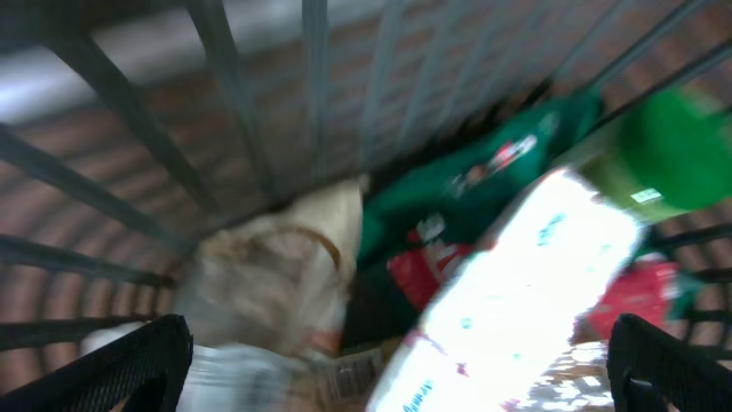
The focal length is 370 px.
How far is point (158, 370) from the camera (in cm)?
8.4
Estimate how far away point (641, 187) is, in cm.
20.2
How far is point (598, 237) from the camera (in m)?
0.199
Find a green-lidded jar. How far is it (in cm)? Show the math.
Pixel: (659, 171)
Edges: (630, 109), (690, 210)
Size in the image = √((690 - 630)² + (210 - 109)²) = 117 px
Actual size ≈ 6.4 cm
Distance = focal length × actual size / size in the image = 370 × 6.4 / 117 = 20.2 cm
